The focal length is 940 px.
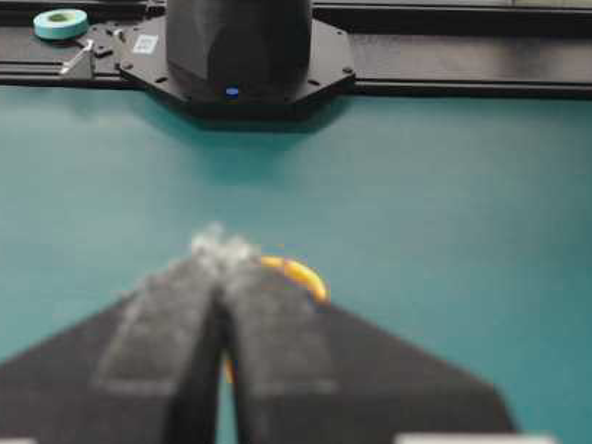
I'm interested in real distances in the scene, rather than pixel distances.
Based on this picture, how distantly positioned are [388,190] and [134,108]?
14.3 centimetres

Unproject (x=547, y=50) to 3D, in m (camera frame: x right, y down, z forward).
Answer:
(0.144, -0.099, 0.553)

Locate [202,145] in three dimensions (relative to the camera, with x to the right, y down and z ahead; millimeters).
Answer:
(-44, -36, 444)

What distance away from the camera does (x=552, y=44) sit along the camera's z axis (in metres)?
0.56

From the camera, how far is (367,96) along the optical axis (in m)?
0.50

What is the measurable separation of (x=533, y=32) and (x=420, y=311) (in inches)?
11.34

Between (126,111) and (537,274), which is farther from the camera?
(126,111)

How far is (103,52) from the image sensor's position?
514 mm

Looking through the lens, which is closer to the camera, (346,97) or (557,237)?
(557,237)

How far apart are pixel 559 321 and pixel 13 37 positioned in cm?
35.1

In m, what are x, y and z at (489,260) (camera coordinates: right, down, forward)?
(0.075, 0.015, 0.372)

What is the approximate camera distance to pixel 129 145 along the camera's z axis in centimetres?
44.1

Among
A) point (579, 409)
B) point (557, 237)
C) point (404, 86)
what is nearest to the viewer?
point (579, 409)

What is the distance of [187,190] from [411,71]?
165mm

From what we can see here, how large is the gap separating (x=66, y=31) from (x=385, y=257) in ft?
0.84

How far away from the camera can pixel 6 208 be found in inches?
15.33

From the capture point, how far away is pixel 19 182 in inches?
16.09

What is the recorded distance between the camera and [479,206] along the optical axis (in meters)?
0.41

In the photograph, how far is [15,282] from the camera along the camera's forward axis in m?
0.34

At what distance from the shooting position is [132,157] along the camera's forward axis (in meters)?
0.43

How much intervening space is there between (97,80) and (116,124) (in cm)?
4.1

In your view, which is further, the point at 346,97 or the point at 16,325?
the point at 346,97

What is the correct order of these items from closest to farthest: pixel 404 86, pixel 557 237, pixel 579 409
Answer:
pixel 579 409 → pixel 557 237 → pixel 404 86
